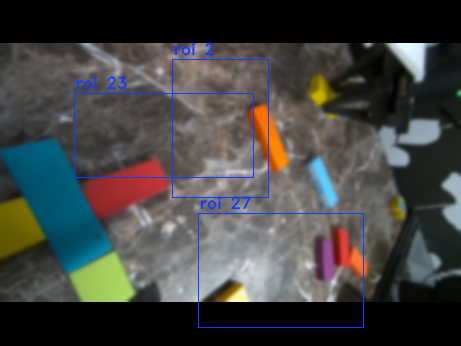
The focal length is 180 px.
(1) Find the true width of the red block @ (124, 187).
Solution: The physical width of the red block @ (124, 187) comes out to 2.9 centimetres.
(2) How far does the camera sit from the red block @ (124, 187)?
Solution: Seen from the camera, the red block @ (124, 187) lies at a depth of 15.5 centimetres.
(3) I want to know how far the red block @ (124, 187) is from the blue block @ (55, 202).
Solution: As the crow flies, the red block @ (124, 187) to the blue block @ (55, 202) is 4.3 centimetres.
